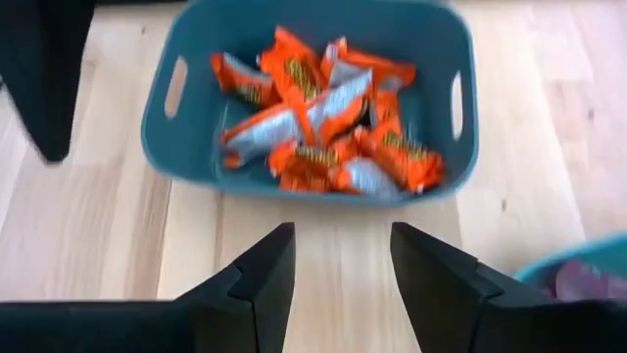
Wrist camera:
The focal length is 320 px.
- how much farther the spot at pixel (247, 128) is than the spot at pixel (63, 30): 13.2 cm
- depth to the blue-grey bin at (313, 108): 24.7 cm
- depth to the spot at pixel (227, 16): 24.3 cm
- the spot at pixel (588, 263) z-depth: 21.8 cm
- the spot at pixel (545, 268) observed depth: 21.8 cm
- est. distance the spot at pixel (588, 263) to the blue-grey bin at (313, 108): 22.5 cm
